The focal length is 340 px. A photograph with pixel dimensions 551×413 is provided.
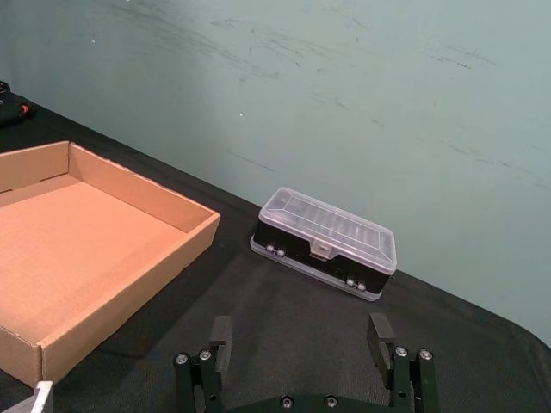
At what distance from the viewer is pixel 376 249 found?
1.210ft

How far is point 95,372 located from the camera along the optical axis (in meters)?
0.21

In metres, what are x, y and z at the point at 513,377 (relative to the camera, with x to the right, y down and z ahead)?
(0.240, 0.171, 0.338)

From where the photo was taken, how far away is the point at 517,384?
1.090 feet

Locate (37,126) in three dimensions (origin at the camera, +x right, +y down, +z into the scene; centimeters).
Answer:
(-33.5, -11.5, 47.4)

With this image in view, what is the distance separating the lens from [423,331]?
1.161ft

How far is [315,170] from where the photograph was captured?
0.71m

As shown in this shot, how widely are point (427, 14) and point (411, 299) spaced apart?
460 millimetres

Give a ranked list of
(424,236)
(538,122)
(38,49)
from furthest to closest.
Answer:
(38,49) > (424,236) > (538,122)

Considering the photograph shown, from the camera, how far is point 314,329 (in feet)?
1.01

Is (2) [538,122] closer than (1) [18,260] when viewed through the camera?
No

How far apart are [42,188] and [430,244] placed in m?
0.65

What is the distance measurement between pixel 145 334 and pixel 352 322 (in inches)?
7.53

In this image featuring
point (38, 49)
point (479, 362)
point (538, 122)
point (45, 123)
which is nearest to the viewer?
point (479, 362)

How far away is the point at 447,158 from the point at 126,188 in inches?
21.18

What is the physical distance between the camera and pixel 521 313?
664mm

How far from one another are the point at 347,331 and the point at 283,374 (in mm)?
87

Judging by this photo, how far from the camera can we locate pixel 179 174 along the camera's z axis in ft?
1.58

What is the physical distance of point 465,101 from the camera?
57.2cm

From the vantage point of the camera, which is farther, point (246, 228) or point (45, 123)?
point (45, 123)

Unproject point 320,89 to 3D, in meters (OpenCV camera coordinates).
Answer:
(0.087, -0.225, 0.646)

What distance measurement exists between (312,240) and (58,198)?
0.879 feet
